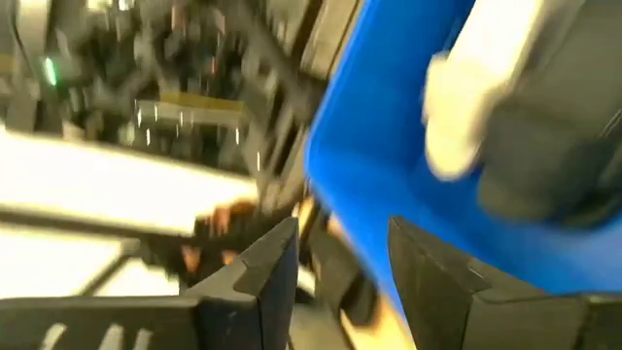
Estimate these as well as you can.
Depth to the surface at (414, 75), please.
a: 47.0 cm b: 23.1 cm
a: 47.0 cm
Can you tell me whether the surface at (545, 211) or the surface at (427, 65) is closer to the camera?
a: the surface at (545, 211) b: the surface at (427, 65)
a: the surface at (545, 211)
In three-dimensional space, how far apart are the surface at (451, 264) and the surface at (398, 51)?
a: 75.3 cm b: 43.2 cm c: 24.8 cm d: 14.2 cm
b: 43.2 cm
Give the depth of the surface at (358, 307) relative to the camera.
a: 27.8 cm b: 6.7 cm c: 13.6 cm d: 56.8 cm
d: 56.8 cm
Along the viewing direction, how far away is the surface at (455, 148)?
a: 20.9 cm b: 40.3 cm c: 10.9 cm
b: 40.3 cm
Can you tell if the surface at (451, 264) is more than 10 cm away from the camera?
a: No b: Yes
a: No
